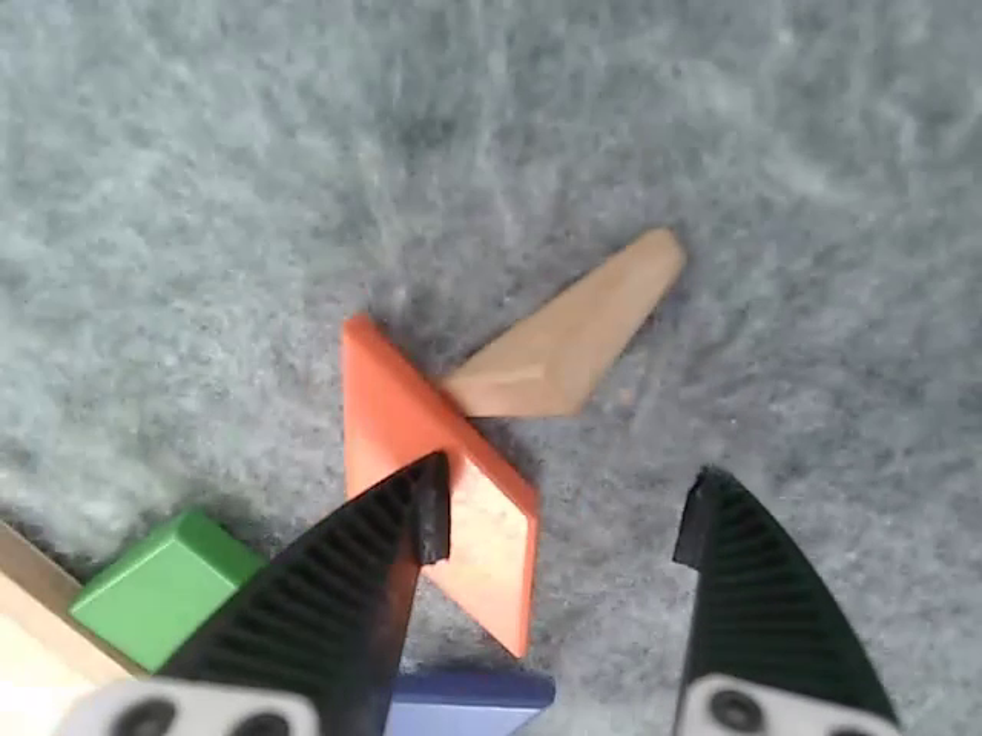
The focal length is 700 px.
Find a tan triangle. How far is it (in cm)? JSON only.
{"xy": [540, 368], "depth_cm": 10.0}
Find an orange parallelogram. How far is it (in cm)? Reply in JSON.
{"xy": [401, 420], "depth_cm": 11.6}
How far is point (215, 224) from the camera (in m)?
0.113
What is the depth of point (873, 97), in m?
0.097
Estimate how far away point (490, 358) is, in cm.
11.2
